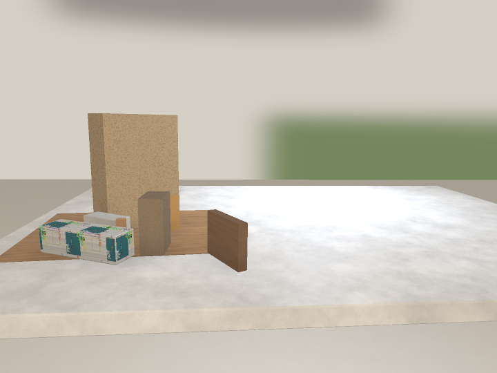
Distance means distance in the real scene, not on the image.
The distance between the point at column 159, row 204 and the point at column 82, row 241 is 12.4 cm.
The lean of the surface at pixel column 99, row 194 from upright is 0°.
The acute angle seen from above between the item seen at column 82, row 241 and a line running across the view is 19°.
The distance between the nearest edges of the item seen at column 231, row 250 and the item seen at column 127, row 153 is 19.5 cm.
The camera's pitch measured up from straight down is 80°.
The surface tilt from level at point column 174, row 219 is 90°.
